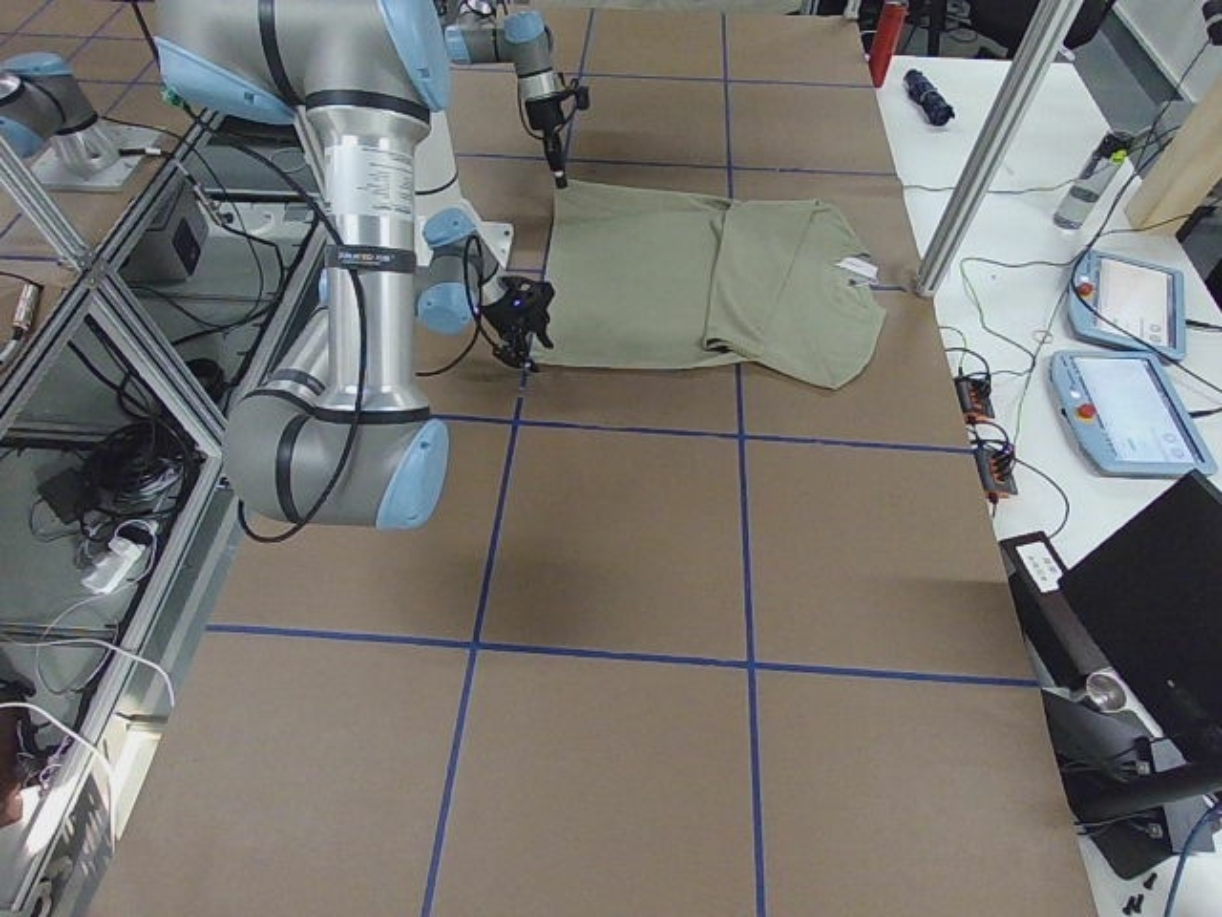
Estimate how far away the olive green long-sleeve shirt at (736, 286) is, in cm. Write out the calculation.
Physical size: about 59.5 cm
Opposite edges: (590, 274), (881, 298)
Size in pixels = sqrt((881 - 590)^2 + (298 - 274)^2) = 292 px
Focal length: about 710 px
Depth = focal length * physical size / size in pixels = 710 * 59.5 / 292 = 144.7 cm
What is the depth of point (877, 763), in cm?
92.9
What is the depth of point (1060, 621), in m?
1.08
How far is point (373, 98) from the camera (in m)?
0.64
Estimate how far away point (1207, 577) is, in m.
0.79
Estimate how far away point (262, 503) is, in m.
0.71
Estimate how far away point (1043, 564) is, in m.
1.14
